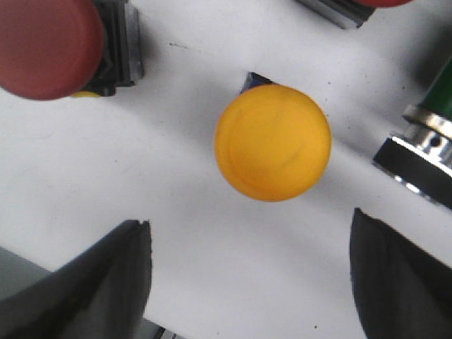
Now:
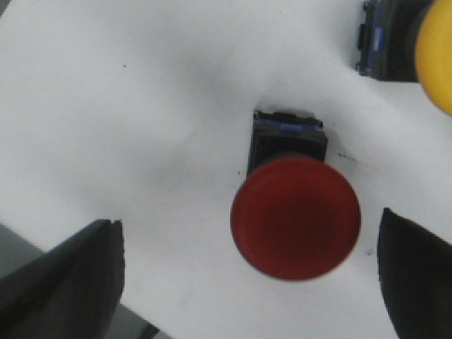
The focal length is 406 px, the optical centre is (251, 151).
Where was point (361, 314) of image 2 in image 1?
[234, 211]
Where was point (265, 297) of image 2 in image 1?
[132, 208]
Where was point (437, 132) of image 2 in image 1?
[258, 6]
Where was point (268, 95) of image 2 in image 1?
out of view
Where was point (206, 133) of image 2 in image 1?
hidden
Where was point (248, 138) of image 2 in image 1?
hidden
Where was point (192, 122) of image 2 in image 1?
hidden
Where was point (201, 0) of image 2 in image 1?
out of view
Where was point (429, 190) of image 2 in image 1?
[266, 68]
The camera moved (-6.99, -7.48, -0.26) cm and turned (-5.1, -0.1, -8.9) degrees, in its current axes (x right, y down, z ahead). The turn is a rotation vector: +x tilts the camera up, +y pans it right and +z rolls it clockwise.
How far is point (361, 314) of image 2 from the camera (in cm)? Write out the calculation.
Match in image 1: (234, 211)
Lens distortion: small
Corrected for the turn = (234, 211) rotated by (5.1, 0.1, 8.9) degrees = (229, 171)
Disparity in y = 171 - 314 = -143 px
Pixels from centre = 171 - 151 = 20 px
Depth = (focal length · move down - pixels from centre · move ahead) / disparity = (406 · (-7.48) - 20 · (-0.26)) / (-143) = (-3036.88 - (-5.2)) / (-143) = -3031.68 / (-143) = 21.2 cm
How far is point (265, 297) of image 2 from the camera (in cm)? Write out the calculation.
Match in image 1: (132, 208)
Lens distortion: small
Corrected for the turn = (132, 208) rotated by (5.1, 0.1, 8.9) degrees = (129, 153)
Disparity in y = 153 - 297 = -144 px
Pixels from centre = 153 - 151 = 2 px
Depth = (focal length · move down - pixels from centre · move ahead) / disparity = (406 · (-7.48) - 2 · (-0.26)) / (-144) = (-3036.88 - (-0.52)) / (-144) = -3036.36 / (-144) = 21.1 cm
